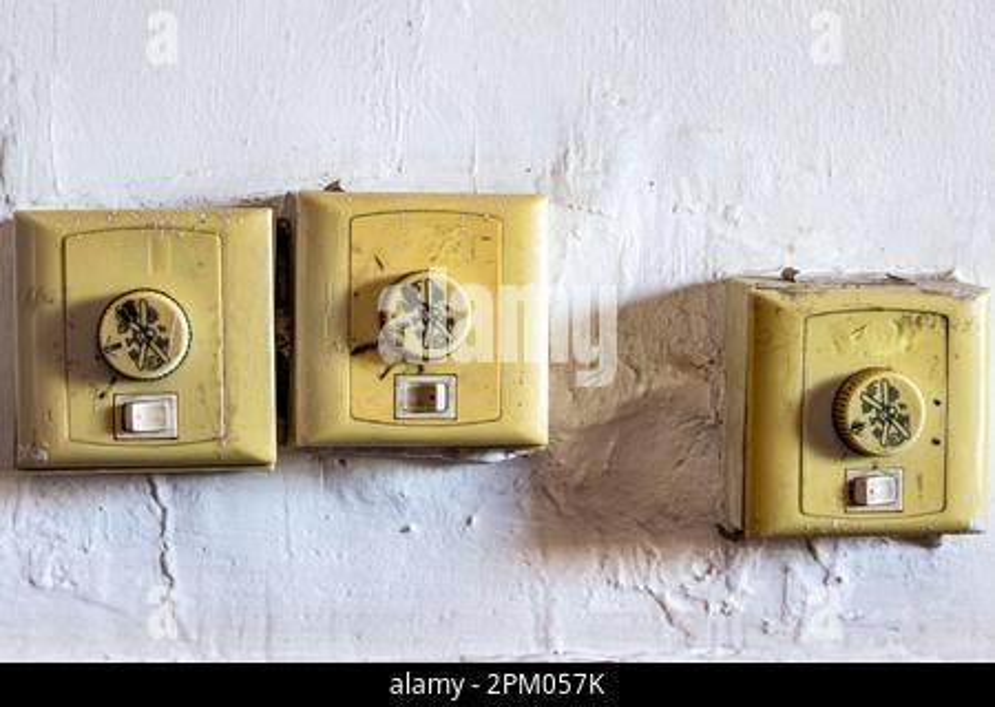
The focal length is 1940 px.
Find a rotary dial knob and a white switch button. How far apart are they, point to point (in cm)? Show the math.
Rotary dial knob: at (144, 334), depth ~ 65.5 cm
White switch button: at (147, 416), depth ~ 66.2 cm
Difference in the image plane ~ 2.8 cm
Depth difference = 66.2 - 65.5 = 0.7 cm
Total distance = sqrt(difference in the image plane**2 + depth difference**2) = sqrt(2.8**2 + 0.7**2) = 2.9 cm
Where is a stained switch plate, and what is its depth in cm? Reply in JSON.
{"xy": [856, 405], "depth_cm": 66.9}
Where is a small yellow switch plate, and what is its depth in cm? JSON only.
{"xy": [144, 339], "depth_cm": 65.5}
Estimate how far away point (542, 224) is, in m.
0.680
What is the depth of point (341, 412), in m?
0.673
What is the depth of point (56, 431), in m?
0.662
